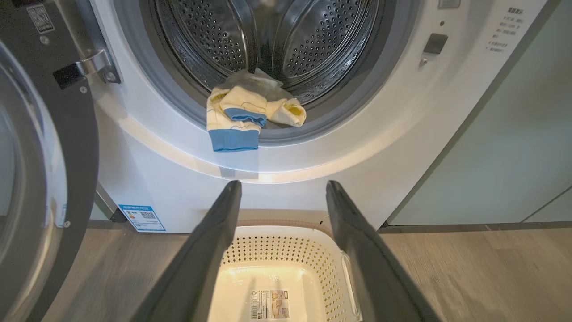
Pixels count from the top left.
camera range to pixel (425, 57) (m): 0.270
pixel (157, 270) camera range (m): 0.489
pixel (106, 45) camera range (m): 0.245
